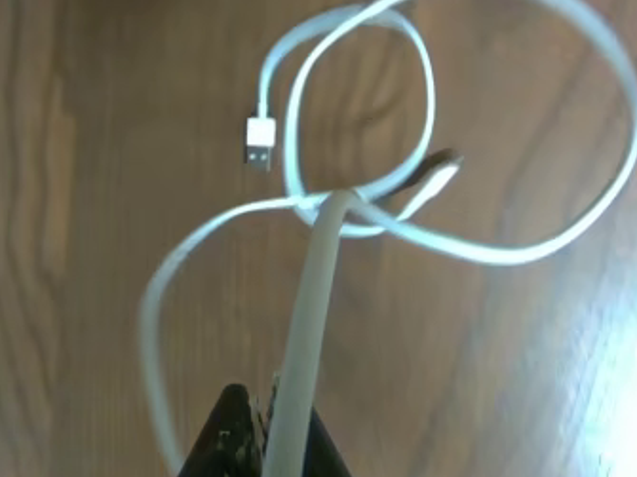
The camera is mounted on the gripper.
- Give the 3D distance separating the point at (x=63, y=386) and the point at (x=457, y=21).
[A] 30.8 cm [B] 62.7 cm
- A
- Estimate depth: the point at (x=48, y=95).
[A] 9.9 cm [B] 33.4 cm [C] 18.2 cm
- B
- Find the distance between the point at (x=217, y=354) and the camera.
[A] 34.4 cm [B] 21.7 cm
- A
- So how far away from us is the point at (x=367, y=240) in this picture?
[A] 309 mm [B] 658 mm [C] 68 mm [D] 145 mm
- A
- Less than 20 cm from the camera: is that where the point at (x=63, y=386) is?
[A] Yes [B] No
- B
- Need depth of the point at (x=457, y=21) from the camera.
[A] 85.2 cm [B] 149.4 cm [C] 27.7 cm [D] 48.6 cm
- C
